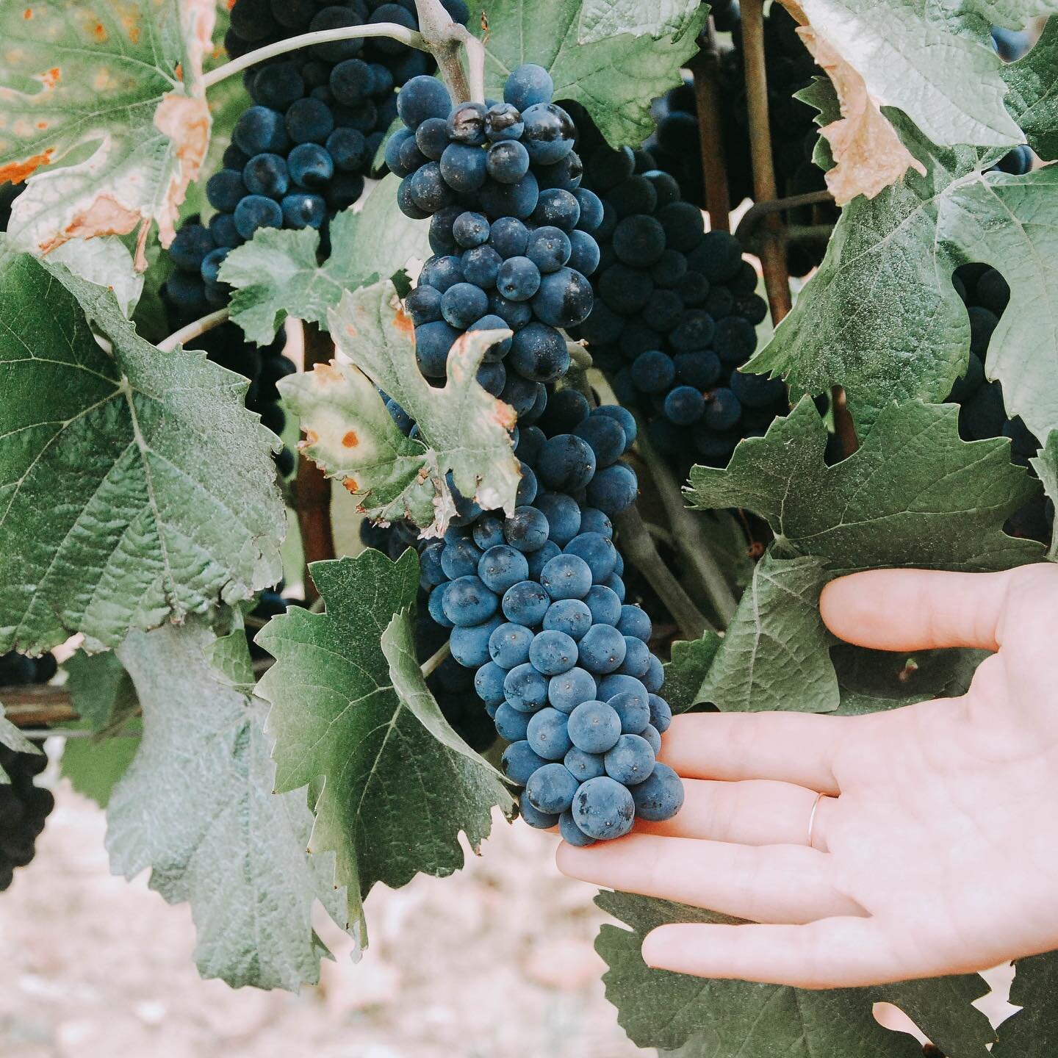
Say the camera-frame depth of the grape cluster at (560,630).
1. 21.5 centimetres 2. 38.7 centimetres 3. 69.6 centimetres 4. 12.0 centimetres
2. 38.7 centimetres
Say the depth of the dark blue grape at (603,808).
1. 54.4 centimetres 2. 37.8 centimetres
2. 37.8 centimetres
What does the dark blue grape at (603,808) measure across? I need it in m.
0.016 metres
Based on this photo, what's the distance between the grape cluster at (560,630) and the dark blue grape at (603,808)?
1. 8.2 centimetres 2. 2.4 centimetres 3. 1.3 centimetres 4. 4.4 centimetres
4. 4.4 centimetres
